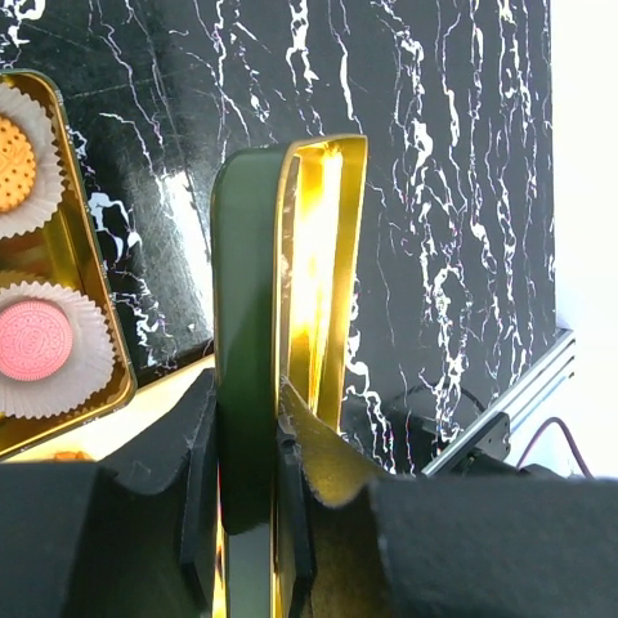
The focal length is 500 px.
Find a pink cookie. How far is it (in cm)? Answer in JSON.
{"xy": [30, 335], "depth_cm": 27.3}
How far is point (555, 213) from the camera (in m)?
0.657
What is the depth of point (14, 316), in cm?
26.6
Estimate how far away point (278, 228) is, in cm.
10.1
